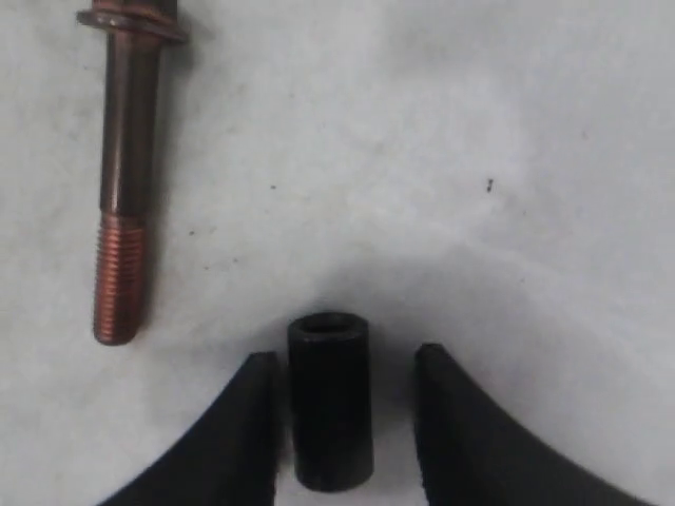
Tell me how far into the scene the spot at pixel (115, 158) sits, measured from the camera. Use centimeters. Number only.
9.7
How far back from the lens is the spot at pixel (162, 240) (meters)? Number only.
0.109
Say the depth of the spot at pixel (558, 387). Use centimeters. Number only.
11.8
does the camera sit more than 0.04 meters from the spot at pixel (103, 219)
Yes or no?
yes
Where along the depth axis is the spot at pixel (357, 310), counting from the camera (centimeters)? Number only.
11.4
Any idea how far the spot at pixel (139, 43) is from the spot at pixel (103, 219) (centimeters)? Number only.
3.4
